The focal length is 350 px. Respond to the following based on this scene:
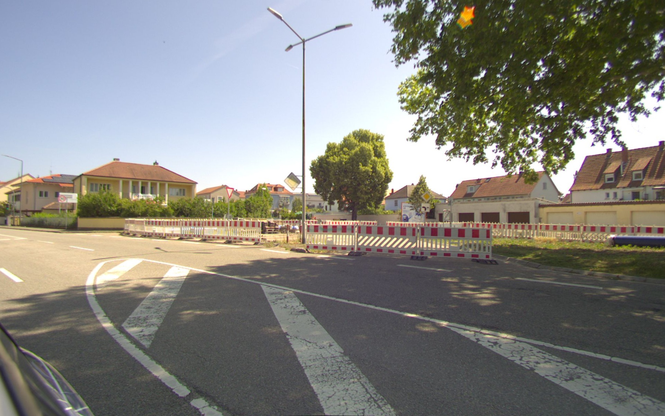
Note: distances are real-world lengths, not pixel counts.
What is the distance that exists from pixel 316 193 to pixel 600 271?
42.1 meters

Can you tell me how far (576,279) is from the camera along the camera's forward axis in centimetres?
755

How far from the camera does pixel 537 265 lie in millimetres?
10107

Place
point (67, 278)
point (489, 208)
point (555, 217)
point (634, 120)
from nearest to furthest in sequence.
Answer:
point (67, 278)
point (634, 120)
point (555, 217)
point (489, 208)

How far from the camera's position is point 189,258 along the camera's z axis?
11338 millimetres

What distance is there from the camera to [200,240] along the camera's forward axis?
19721mm

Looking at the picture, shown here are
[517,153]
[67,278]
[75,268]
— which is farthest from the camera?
[517,153]

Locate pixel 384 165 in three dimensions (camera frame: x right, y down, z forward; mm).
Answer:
(7326, -5082, 43890)

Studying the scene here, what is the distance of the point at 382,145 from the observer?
45.5m

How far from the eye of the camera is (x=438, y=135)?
54.4 feet

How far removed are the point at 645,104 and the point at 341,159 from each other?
31.2 meters

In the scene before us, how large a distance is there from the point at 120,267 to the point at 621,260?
43.9 ft

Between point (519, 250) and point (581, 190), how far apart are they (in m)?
47.0

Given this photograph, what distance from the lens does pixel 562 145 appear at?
1493cm

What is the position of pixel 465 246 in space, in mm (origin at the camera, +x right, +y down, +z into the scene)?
(6408, 1799, 16046)

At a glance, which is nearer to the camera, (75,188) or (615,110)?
(615,110)

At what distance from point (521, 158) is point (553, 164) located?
55.4 inches

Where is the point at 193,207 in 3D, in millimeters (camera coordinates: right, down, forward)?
(-13241, 39, 34205)

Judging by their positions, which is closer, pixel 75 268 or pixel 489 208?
pixel 75 268

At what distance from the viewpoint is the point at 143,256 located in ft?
38.7

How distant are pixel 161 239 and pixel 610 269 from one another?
20.6 meters

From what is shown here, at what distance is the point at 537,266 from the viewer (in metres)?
10.0

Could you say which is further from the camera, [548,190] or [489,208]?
[548,190]
